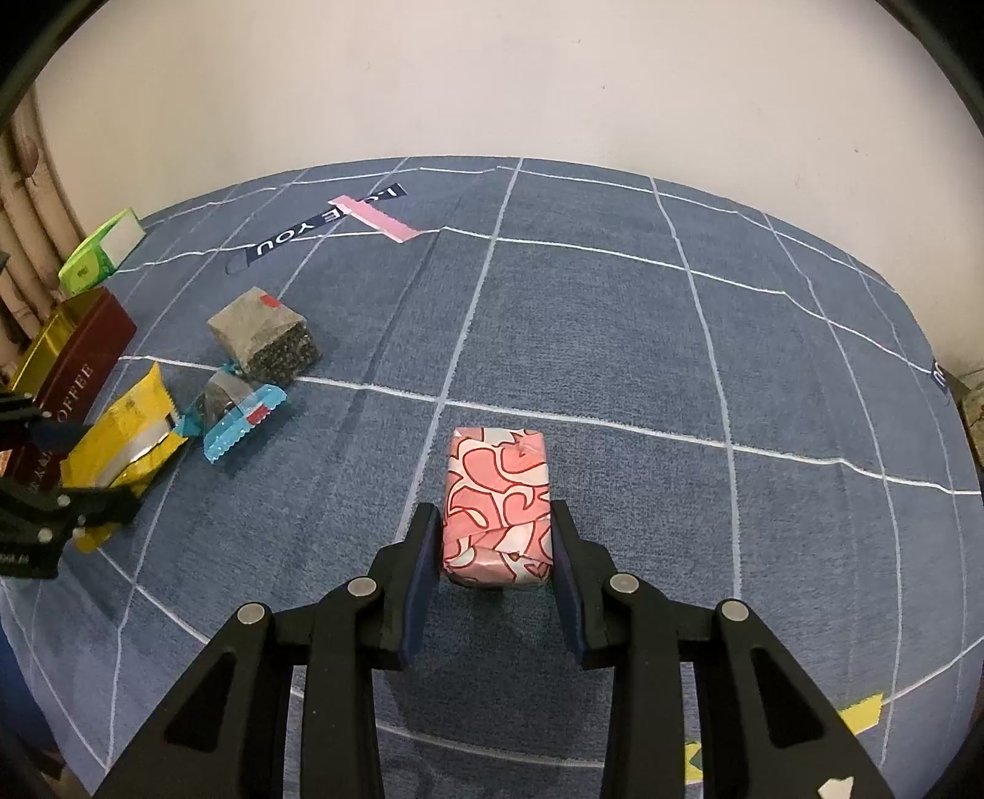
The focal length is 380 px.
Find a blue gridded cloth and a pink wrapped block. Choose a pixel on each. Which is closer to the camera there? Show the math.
Blue gridded cloth: pixel (615, 320), depth ≈ 17.8 cm
Pink wrapped block: pixel (498, 503), depth ≈ 10.7 cm
Comparison: 10.7 < 17.8
Closer to the camera: pink wrapped block
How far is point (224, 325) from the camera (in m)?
0.15
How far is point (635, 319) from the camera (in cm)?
17.9
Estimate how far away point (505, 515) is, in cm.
10.5
